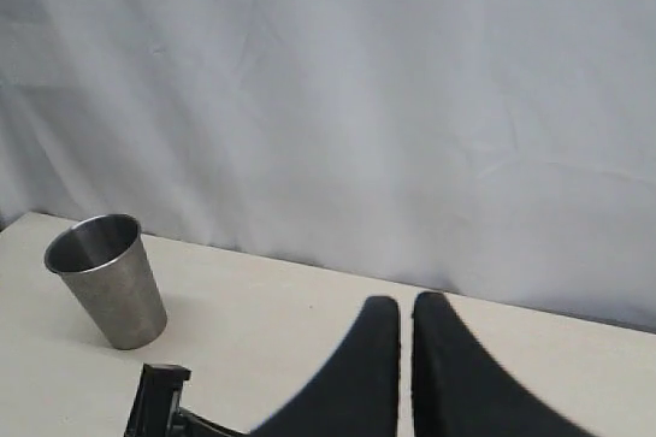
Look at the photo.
The steel cup, length end to end? Reply in plain English.
Somewhere around 13.8 cm.
How far does the camera sit from the steel cup? Reply in plain English.
Roughly 55.9 cm from the viewpoint.
